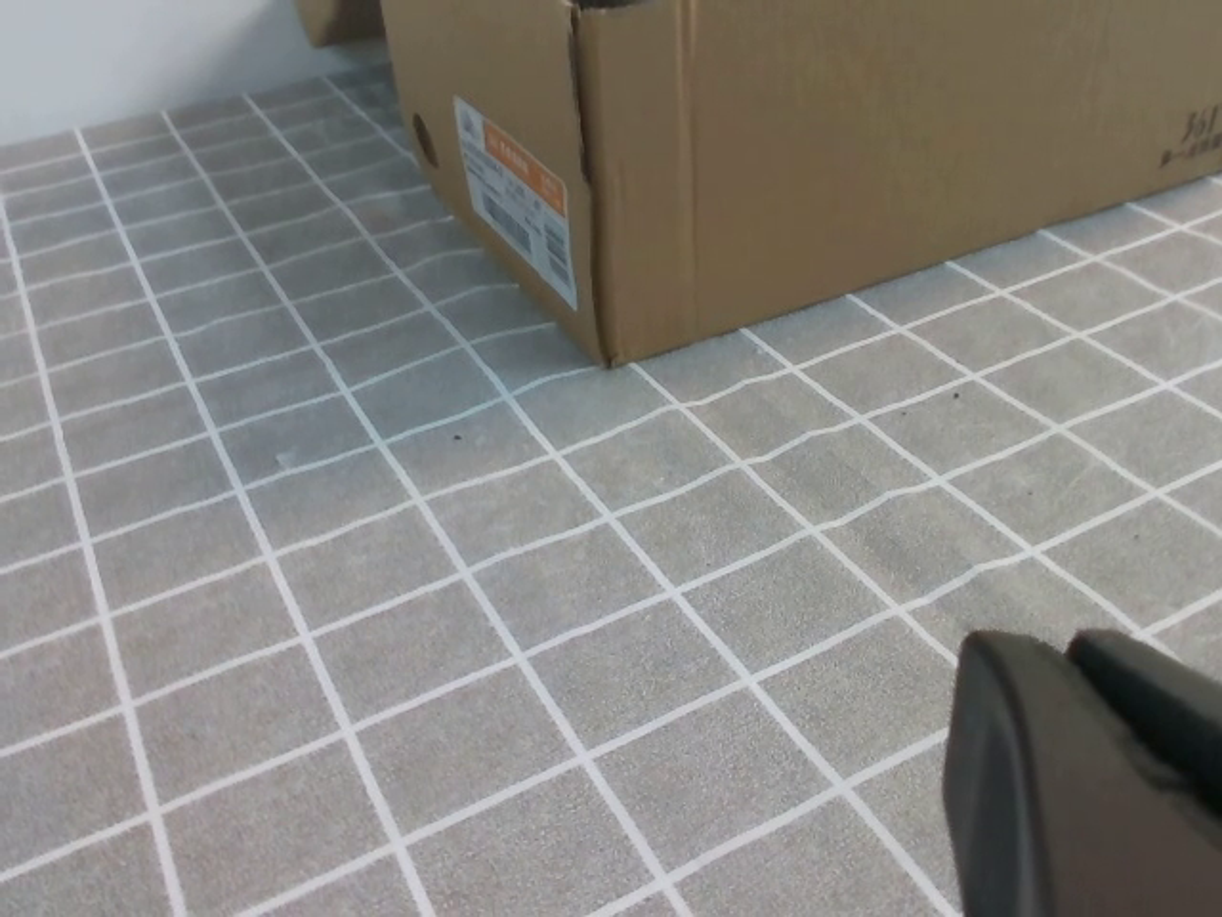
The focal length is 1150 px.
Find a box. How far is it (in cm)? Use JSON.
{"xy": [684, 170], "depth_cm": 38.6}
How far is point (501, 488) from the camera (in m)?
0.37
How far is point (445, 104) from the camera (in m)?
0.48
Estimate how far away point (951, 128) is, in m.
0.43
